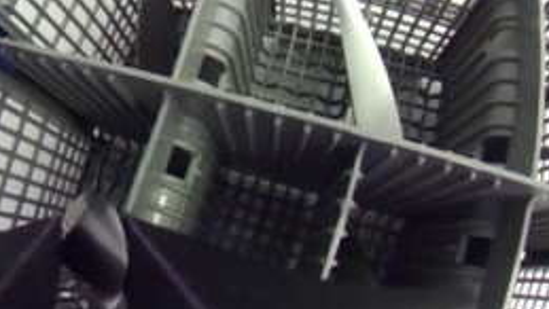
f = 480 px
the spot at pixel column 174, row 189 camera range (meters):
0.13
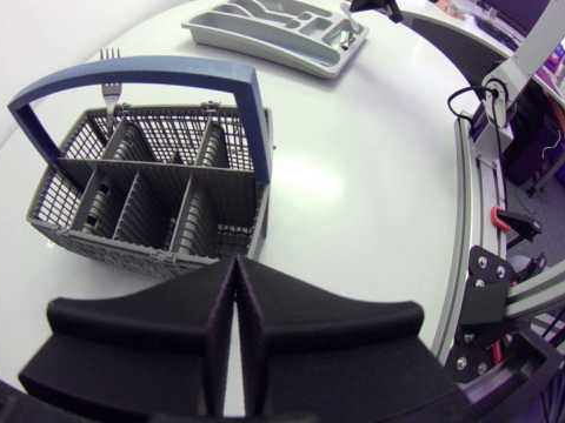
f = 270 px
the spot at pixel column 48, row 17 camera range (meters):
0.31
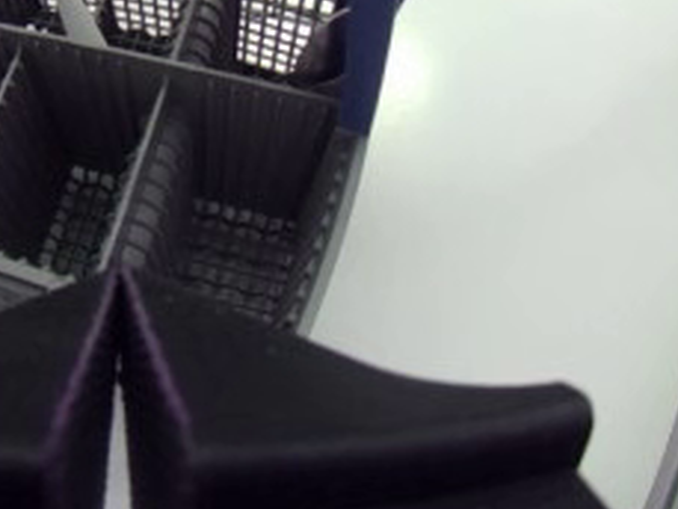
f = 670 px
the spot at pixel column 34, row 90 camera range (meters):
0.21
